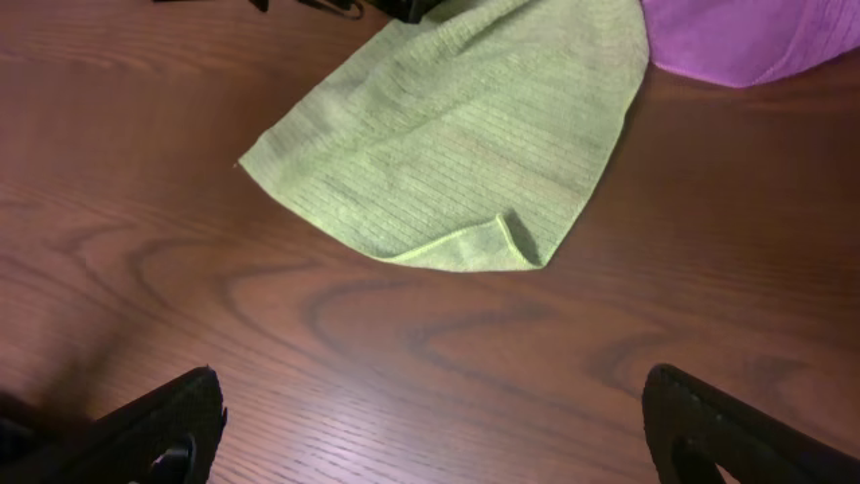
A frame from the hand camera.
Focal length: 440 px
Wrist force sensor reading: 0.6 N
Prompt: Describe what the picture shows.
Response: A pale green ribbed cloth with a folded corner lies on a dark wood-grain surface, with purple fabric at the top right, a dark object at the top edge and black gripper fingers at the bottom.

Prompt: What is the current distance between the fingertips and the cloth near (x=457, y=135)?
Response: The cloth near (x=457, y=135) is 12.1 in away.

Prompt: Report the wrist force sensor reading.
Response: 0.6 N

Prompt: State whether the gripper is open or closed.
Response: The gripper is open.

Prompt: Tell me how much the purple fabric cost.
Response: Can't tell from the photo.

